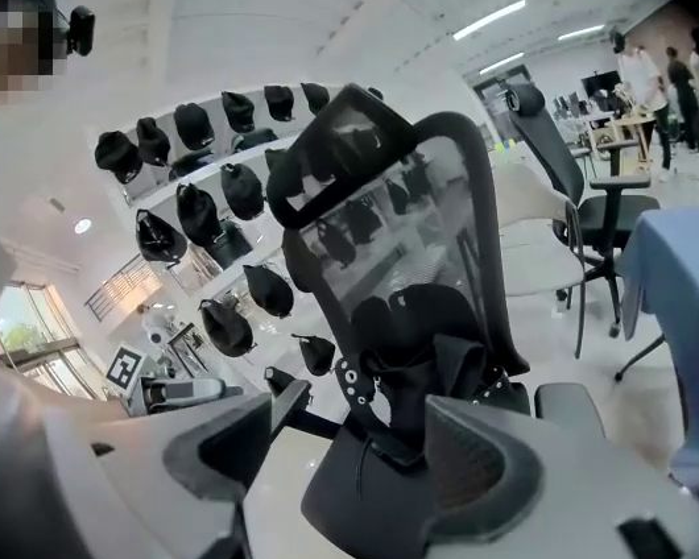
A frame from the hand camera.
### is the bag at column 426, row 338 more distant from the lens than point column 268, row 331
no

